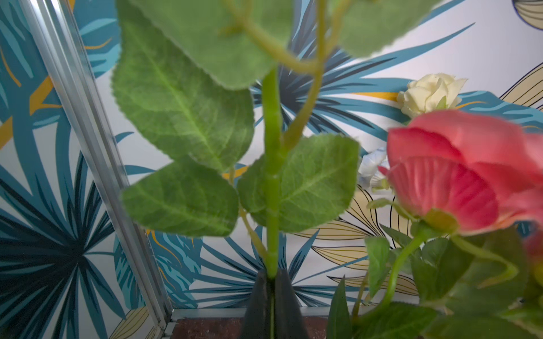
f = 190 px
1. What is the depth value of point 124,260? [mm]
390 millimetres
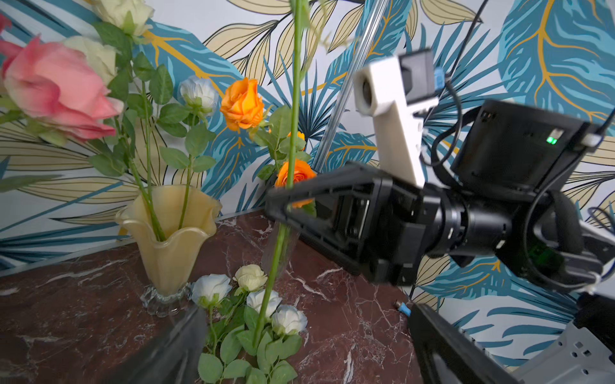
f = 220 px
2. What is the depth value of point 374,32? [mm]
746 millimetres
